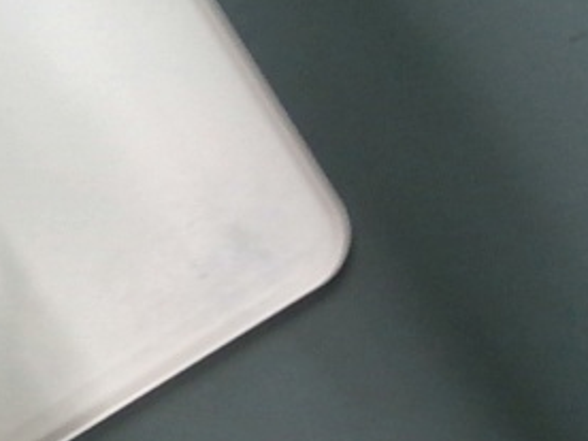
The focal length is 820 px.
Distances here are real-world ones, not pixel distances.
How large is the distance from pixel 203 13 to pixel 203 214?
12.2 centimetres

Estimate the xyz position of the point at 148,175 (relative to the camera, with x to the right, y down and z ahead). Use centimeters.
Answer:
(-8.6, -2.6, 49.2)

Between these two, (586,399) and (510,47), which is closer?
(586,399)

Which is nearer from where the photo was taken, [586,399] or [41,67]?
[586,399]

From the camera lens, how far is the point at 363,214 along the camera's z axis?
0.481m

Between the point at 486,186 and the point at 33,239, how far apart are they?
27.0 cm

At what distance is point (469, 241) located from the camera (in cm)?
47.5

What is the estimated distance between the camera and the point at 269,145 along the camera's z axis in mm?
490

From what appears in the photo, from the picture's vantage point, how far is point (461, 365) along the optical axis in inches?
18.35

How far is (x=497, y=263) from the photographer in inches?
18.60

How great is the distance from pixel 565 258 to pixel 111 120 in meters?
0.279

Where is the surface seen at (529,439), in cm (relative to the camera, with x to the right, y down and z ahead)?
(13.4, 12.5, 45.8)

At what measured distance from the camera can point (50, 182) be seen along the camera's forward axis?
1.625 feet

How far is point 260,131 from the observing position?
1.611 feet

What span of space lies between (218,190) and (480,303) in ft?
0.546

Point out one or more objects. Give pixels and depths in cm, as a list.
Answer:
- cream tray (54,141): 49.8 cm

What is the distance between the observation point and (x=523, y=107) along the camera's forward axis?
1.586 ft
